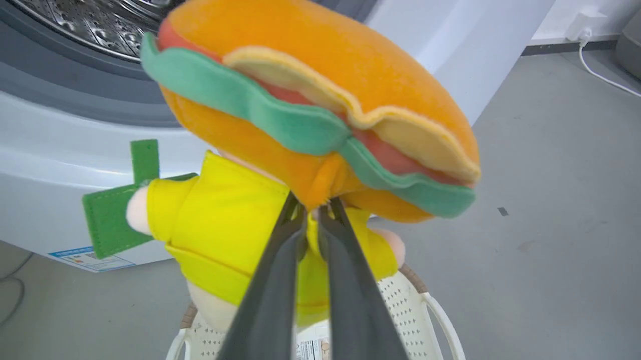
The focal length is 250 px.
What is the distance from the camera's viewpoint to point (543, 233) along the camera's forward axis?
0.491 metres

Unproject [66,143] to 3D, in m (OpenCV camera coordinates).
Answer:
(-0.241, -0.029, 0.227)

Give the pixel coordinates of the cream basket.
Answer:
(431,304)

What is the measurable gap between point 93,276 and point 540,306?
82.7 cm

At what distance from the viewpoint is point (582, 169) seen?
1.930 feet

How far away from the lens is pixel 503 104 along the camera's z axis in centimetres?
72.5

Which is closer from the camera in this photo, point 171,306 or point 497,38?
point 497,38

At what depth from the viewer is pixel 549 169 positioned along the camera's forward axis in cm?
59.1

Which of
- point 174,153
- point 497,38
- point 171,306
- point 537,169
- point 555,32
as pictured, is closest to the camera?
point 497,38

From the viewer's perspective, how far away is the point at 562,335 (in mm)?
381

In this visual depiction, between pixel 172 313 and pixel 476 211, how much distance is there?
0.630m

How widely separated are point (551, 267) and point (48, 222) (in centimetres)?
81.9

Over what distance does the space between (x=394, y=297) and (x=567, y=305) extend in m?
0.340

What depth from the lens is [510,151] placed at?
623 millimetres

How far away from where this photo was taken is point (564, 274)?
0.439m

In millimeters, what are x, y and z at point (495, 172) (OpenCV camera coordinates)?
(434, -2, 584)

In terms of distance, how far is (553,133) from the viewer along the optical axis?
0.663 metres

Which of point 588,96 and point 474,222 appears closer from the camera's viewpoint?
point 474,222
